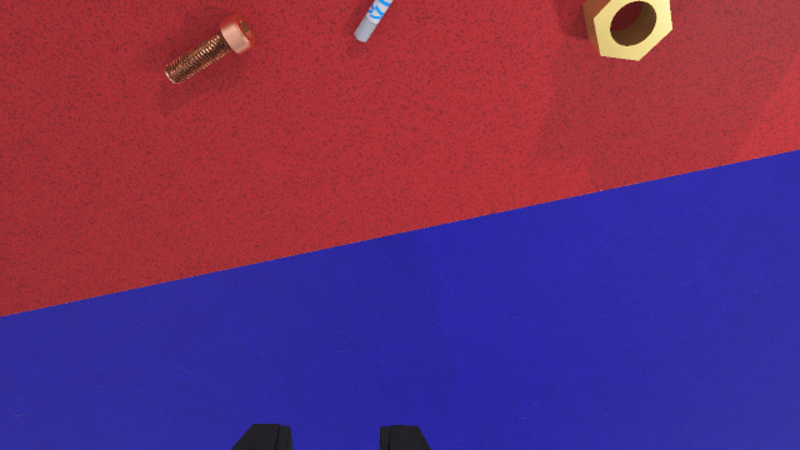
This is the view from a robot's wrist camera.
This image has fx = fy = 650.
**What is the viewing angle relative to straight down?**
Approx. 39 degrees

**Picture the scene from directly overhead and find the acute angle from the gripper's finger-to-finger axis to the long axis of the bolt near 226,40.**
Approx. 29 degrees

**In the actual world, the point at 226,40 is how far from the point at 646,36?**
Approx. 22 cm

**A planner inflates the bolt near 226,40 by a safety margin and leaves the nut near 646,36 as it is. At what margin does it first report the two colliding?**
Approx. 18 cm

